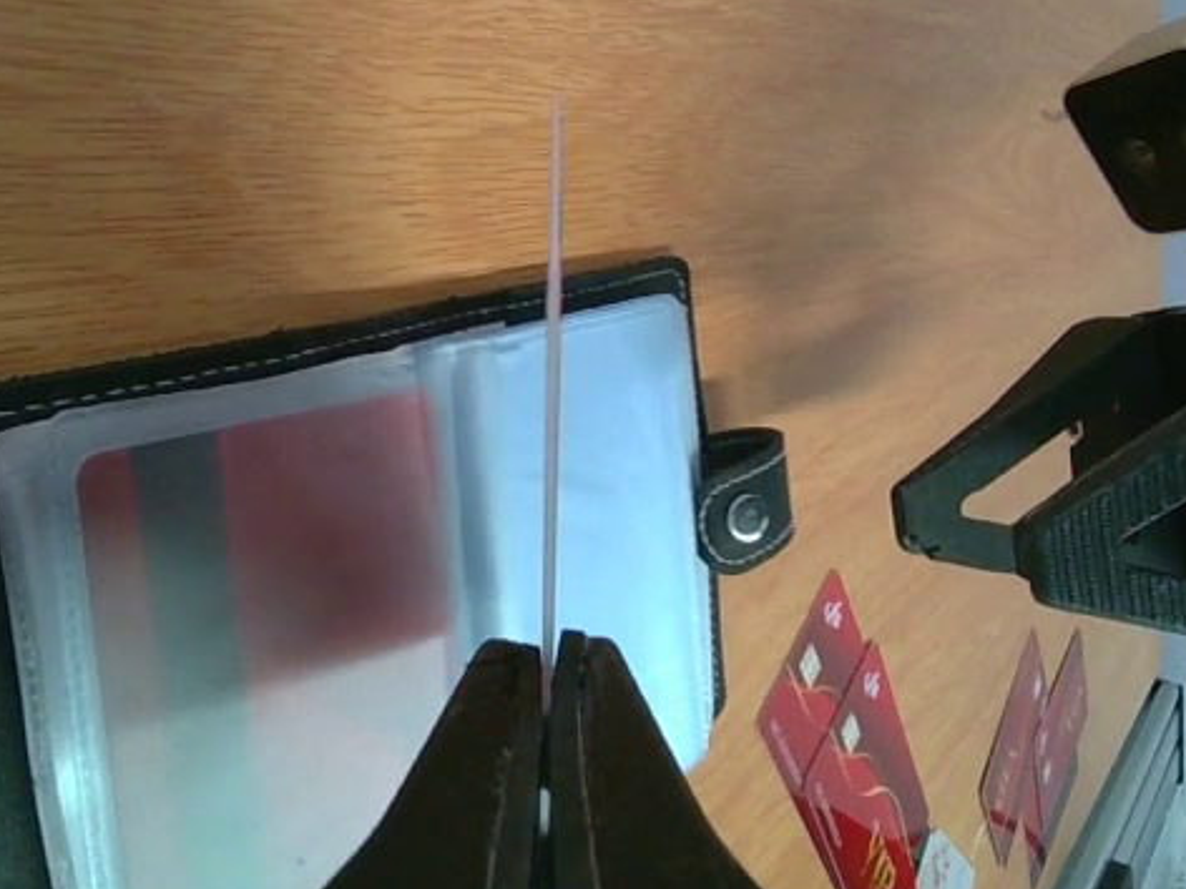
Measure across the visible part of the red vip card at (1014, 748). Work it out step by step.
Physical span ≈ 8.5 cm
Edge pixels: (993, 836), (1039, 648)
Span in pixels = √((1039 - 993)² + (836 - 648)²) = 194 px
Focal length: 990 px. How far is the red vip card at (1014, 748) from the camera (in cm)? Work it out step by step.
Depth = focal length · physical span / span in pixels = 990 · 8.5 / 194 = 43.4 cm
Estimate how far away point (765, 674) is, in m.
0.25
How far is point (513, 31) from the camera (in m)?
0.17
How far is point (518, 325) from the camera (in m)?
0.17
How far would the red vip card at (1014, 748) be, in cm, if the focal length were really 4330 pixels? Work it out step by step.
Depth = focal length · physical span / span in pixels = 4330 · 8.5 / 194 = 189.7 cm
